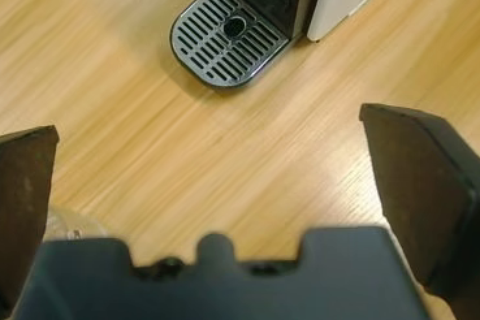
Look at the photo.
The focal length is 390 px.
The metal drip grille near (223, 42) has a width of 8.1 cm.
